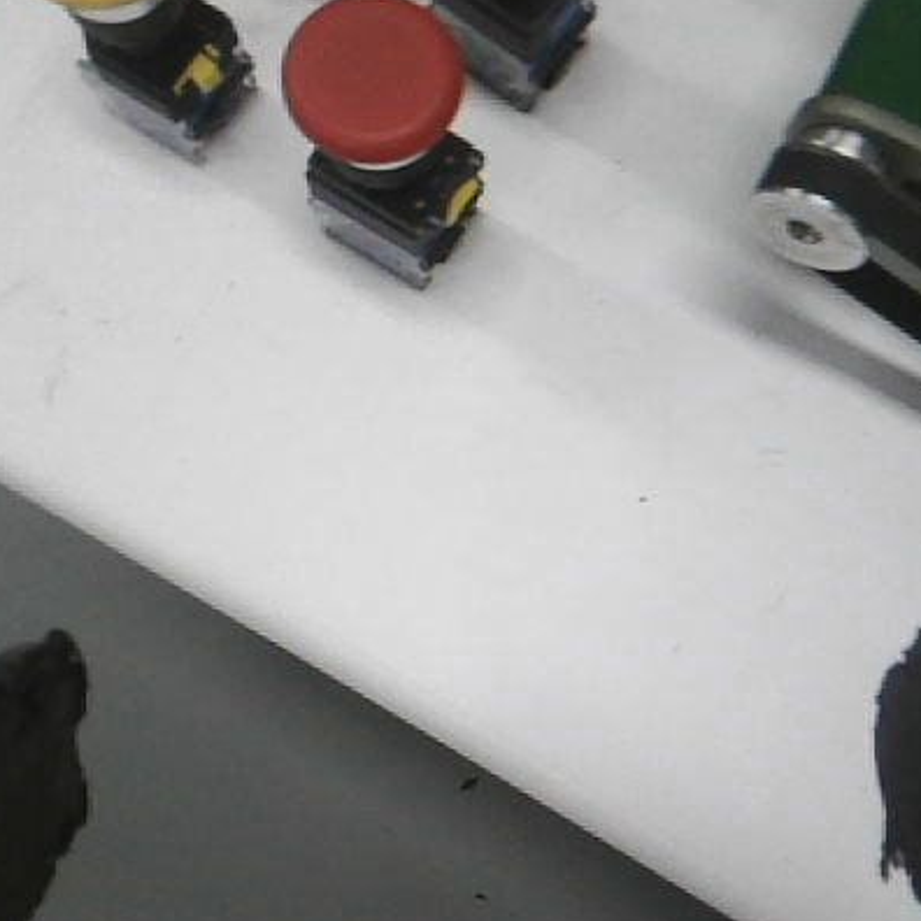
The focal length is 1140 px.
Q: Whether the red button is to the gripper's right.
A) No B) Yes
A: A
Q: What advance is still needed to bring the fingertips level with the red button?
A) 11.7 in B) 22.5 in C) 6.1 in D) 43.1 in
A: C
